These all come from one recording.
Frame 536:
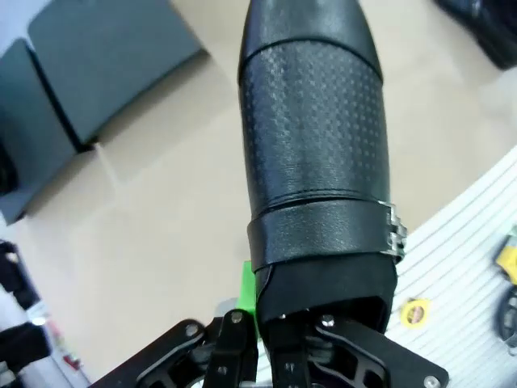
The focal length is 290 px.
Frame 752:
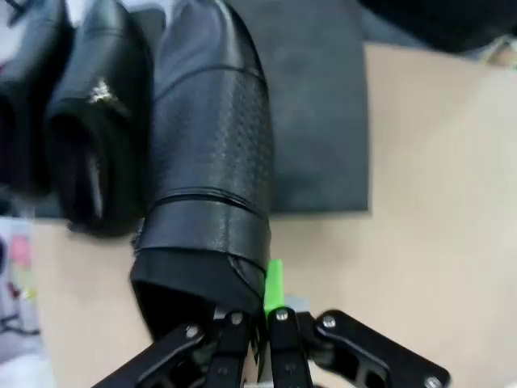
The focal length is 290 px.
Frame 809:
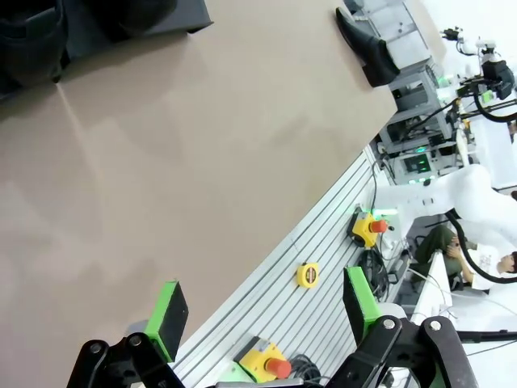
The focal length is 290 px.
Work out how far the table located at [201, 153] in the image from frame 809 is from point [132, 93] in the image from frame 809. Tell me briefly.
Roughly 12.9 centimetres in a straight line.

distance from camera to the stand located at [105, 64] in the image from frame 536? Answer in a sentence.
It's about 33.0 centimetres away.

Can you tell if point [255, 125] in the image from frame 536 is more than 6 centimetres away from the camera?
yep

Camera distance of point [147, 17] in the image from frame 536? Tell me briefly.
Around 32.0 centimetres.

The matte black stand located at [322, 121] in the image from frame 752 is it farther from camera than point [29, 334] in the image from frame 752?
nope

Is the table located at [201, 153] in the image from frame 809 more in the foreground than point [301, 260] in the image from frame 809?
yep

